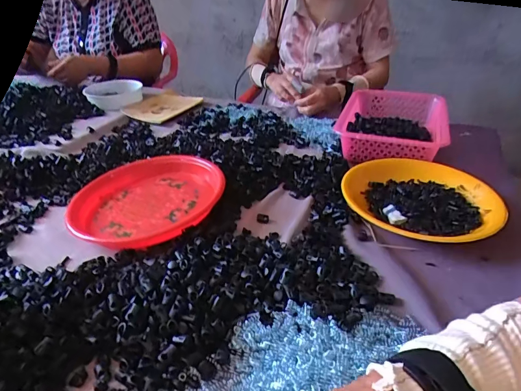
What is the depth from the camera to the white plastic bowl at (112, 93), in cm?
108.3
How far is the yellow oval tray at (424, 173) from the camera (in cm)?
61.6
